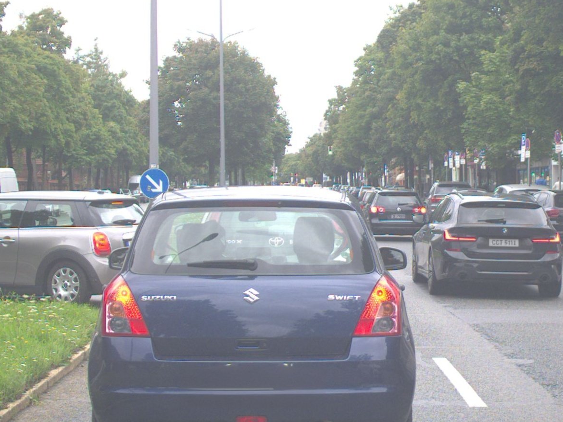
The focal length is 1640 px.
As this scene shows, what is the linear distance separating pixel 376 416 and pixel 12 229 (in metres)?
13.0

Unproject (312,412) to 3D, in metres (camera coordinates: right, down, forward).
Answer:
(0.15, 0.97, 8.00)

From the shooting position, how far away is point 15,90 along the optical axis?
258ft

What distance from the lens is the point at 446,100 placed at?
215 ft

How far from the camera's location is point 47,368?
11731 mm

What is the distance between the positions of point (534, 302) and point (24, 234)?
673 cm

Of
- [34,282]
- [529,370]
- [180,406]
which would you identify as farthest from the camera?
[34,282]

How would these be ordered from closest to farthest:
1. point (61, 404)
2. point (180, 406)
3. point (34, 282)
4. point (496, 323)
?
point (180, 406)
point (61, 404)
point (496, 323)
point (34, 282)

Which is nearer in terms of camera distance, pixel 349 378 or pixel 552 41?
pixel 349 378

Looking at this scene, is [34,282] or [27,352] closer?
[27,352]

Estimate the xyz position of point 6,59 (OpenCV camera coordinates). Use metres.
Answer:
(-12.69, -6.94, 76.09)

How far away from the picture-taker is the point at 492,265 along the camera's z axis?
21.3m

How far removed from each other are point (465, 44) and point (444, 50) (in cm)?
137

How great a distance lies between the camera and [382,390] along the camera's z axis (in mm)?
8039

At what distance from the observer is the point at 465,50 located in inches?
2514

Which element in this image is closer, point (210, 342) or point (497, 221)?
point (210, 342)

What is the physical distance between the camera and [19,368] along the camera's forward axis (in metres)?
11.1

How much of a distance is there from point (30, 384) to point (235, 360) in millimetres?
3216

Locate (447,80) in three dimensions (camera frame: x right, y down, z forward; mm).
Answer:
(6939, -5449, 68501)

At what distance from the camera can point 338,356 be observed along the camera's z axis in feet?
26.6

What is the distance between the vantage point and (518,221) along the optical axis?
21.4 m

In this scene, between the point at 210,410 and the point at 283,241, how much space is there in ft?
2.96

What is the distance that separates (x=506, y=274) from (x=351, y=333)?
533 inches
